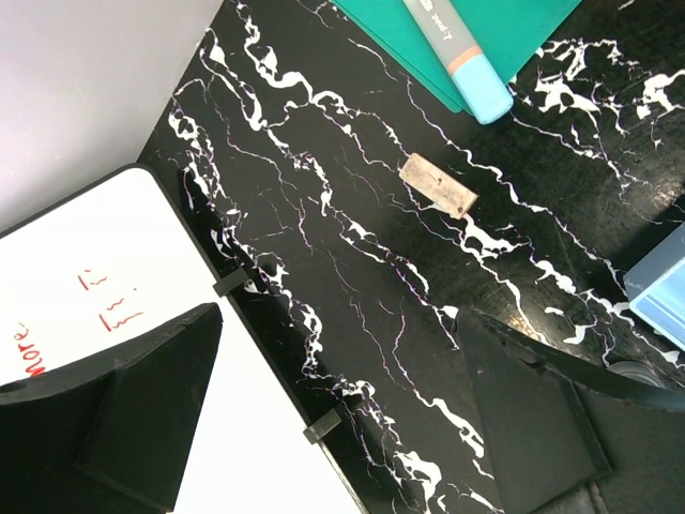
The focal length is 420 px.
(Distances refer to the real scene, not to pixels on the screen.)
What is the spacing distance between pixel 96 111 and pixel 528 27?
0.36 meters

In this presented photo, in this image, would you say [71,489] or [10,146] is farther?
[10,146]

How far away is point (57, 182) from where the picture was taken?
400mm

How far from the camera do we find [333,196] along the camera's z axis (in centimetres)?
34.1

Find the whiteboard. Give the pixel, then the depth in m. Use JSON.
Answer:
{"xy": [96, 289], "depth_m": 0.369}

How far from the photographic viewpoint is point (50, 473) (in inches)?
2.57

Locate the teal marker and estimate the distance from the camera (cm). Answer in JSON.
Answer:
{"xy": [455, 48], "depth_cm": 26.6}

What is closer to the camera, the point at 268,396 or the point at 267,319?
the point at 268,396

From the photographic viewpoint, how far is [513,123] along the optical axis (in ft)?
0.90

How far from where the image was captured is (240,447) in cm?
33.4

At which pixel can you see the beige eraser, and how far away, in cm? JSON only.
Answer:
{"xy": [437, 184], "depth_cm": 28.9}

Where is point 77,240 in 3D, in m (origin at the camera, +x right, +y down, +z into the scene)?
(-0.246, -0.019, 0.381)

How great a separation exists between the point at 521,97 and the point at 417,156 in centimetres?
7.6

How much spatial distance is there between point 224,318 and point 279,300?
0.167 ft

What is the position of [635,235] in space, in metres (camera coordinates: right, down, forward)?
(0.175, -0.016, 0.249)

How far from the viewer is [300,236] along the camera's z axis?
1.184 ft

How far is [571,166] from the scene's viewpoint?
0.26 m

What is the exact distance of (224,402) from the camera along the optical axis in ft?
1.13

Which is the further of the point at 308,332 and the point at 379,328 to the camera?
the point at 308,332

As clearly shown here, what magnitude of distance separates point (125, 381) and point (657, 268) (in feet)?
0.76
